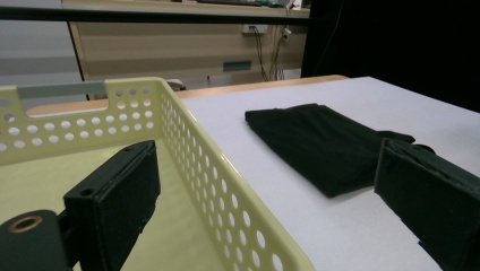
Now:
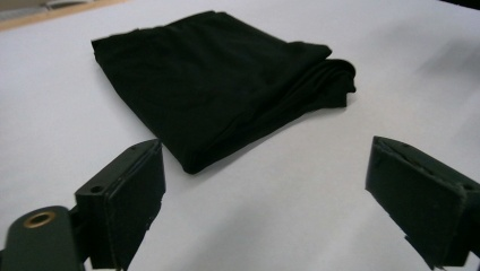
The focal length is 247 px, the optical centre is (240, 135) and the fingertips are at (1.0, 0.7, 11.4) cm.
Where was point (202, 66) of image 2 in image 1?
[323, 136]
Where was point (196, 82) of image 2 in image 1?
[323, 145]
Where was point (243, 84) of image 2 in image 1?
[357, 150]
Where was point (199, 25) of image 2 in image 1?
[316, 111]
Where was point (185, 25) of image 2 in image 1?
[306, 110]
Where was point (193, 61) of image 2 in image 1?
[317, 133]
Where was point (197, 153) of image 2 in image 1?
[338, 184]
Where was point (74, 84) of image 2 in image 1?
[235, 135]
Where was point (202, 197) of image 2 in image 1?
[339, 212]
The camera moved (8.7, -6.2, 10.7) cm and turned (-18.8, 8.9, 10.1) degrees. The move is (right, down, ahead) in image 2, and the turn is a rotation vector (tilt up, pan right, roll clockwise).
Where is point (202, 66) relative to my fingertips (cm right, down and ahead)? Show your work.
Same point in image 1: (323, 136)
Lens distortion: small
Corrected for the turn = (323, 136) rotated by (18.8, -8.9, -10.1) degrees = (277, 42)
Parallax in x = 277 - 202 = 75 px
Pixels from centre = 277 - 240 = 37 px
Depth = (focal length · move right - pixels from centre · move ahead) / parallax = (247 · 8.7 - 37 · 10.7) / 75 = (2148.9 - 395.9) / 75 = 1753 / 75 = 23.4 cm
Right of the camera = (x - centre x) · depth / focal length = (202 - 240) · 23.4 / 247 = -3.6 cm
Down from the camera = (y - centre y) · depth / focal length = (66 - 135) · 23.4 / 247 = -6.5 cm
Offset = (right, down, depth) - fingertips = (-3.6, -6.5, 23.4) - (1.0, 0.7, 11.4) = (-4.6, -7.2, 12.0) cm
If I closed now, would that point be between the fingertips? no
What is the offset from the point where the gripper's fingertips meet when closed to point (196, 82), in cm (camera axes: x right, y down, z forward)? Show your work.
Same point in image 1: (323, 145)
Lens distortion: small
Corrected for the turn = (323, 145) rotated by (18.8, -8.9, -10.1) degrees = (278, 52)
Parallax in x = 278 - 196 = 82 px
Pixels from centre = 278 - 240 = 38 px
Depth = (focal length · move right - pixels from centre · move ahead) / parallax = (247 · 8.7 - 38 · 10.7) / 82 = (2148.9 - 406.6) / 82 = 1742.3 / 82 = 21.2 cm
Right of the camera = (x - centre x) · depth / focal length = (196 - 240) · 21.2 / 247 = -3.8 cm
Down from the camera = (y - centre y) · depth / focal length = (82 - 135) · 21.2 / 247 = -4.5 cm
Offset = (right, down, depth) - fingertips = (-3.8, -4.5, 21.2) - (1.0, 0.7, 11.4) = (-4.8, -5.2, 9.8) cm
If I closed now, would that point be between the fingertips? no
